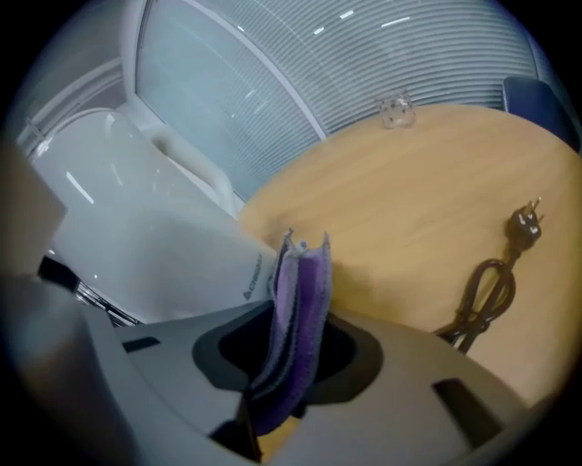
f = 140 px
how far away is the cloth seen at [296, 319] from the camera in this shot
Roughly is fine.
8cm

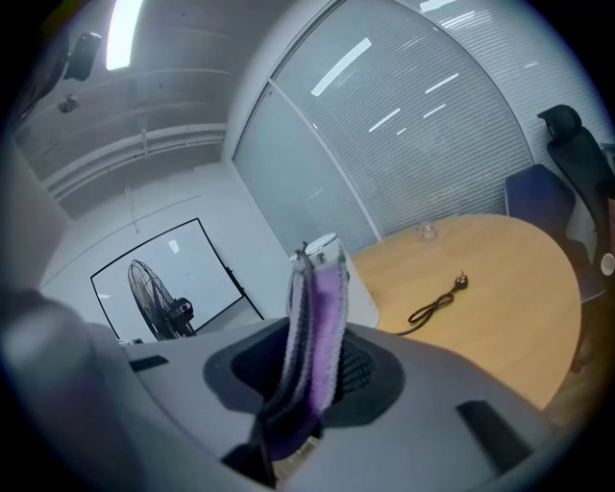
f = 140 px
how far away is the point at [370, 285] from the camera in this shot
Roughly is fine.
52cm

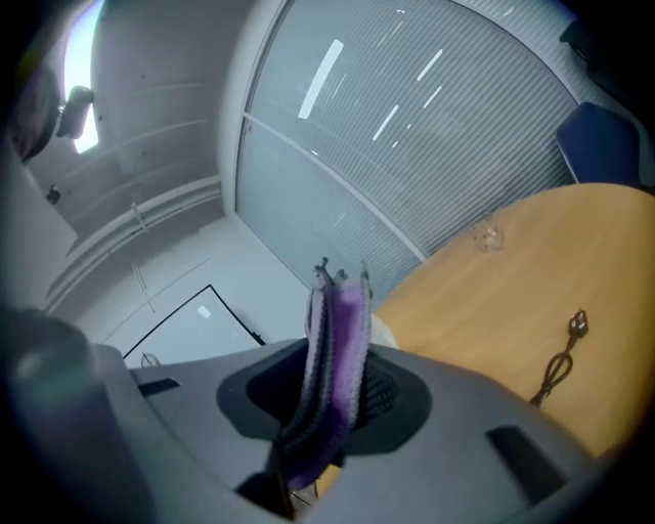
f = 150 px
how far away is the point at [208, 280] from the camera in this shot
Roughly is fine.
142cm

